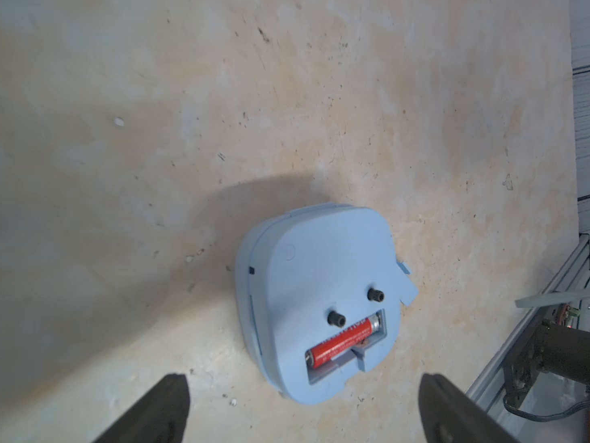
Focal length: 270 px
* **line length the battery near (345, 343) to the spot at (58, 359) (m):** 0.13
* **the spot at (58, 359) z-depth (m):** 0.11
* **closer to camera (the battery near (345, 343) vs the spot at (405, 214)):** battery near (345, 343)
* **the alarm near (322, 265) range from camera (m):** 0.13
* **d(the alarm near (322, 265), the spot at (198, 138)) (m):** 0.08
